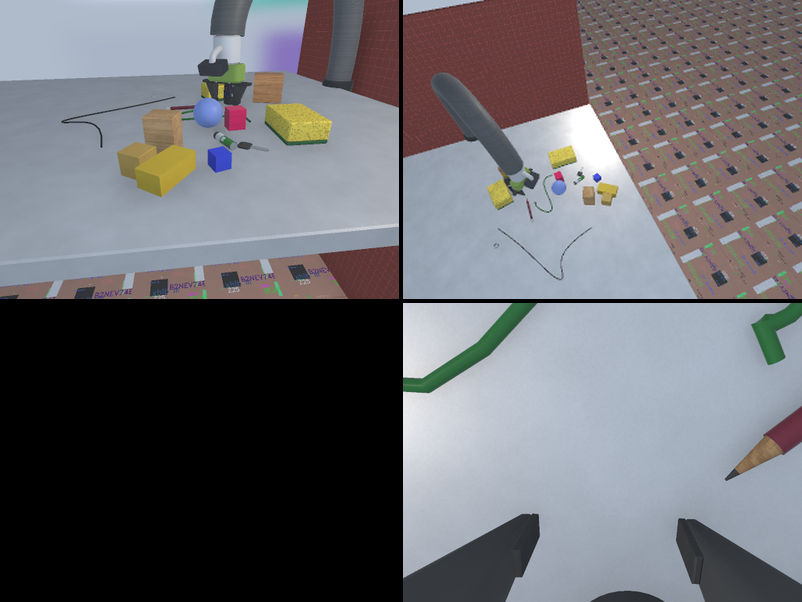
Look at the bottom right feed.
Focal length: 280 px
How far is the point at (561, 309) from me, looking through this camera? No need to be exact. Answer: The distance from the camera to the point at (561, 309) is 3 inches.
Say whether the point at (706, 369) is located less than 5 inches from the camera that shot this. Return a boolean. Answer: True
camera to the point at (507, 334) distance pls
No need to be exact. Answer: The distance from the camera to the point at (507, 334) is 3 inches.
how far the point at (772, 550) from the point at (507, 334)
No need to be exact. Answer: In the real scene, the point at (772, 550) and the point at (507, 334) are separated by 4 inches, point to point.
Depth to the point at (491, 308), please. No need to be exact. Answer: The point at (491, 308) is at a depth of 3 inches.
Compute the depth of the point at (772, 550) in camera coordinates. No need to be exact. Answer: In camera coordinates, the point at (772, 550) has a depth of 4 inches.
Give the depth of the point at (472, 447) relative to the camera. No need to be exact. Answer: The depth at the point at (472, 447) is 4 inches.
